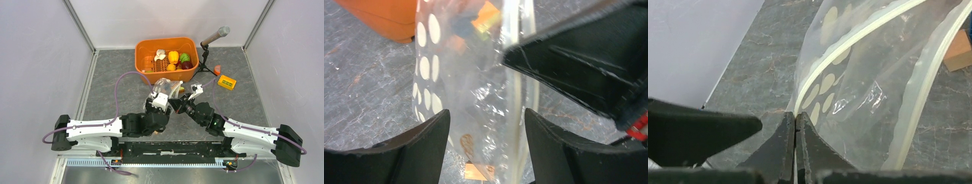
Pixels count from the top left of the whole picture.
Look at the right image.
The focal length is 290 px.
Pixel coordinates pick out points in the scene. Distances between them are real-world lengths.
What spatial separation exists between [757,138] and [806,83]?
0.38m

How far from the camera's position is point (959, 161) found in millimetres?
288

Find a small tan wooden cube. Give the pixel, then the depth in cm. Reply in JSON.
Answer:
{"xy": [960, 50], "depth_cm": 30.4}

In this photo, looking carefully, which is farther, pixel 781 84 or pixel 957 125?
pixel 781 84

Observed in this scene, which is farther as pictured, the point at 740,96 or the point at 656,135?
the point at 740,96

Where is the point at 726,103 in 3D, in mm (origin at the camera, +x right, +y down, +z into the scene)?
(-179, 24, 608)

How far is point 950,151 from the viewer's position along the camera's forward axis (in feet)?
0.97

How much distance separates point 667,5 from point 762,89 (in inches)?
12.32

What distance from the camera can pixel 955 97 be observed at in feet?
1.04

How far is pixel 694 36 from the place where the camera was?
2.260 ft

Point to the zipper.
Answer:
[890, 11]

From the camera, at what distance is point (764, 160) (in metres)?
0.09

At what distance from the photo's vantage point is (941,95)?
0.33m

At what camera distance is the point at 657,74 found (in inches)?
25.85

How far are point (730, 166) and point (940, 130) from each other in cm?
35.9

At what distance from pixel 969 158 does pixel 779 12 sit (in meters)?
0.47

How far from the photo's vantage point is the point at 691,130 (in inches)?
7.46

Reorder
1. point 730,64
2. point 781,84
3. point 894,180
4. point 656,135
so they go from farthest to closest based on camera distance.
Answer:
point 730,64
point 781,84
point 656,135
point 894,180

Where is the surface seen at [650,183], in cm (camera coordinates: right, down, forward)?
(-1.9, 1.1, 3.3)
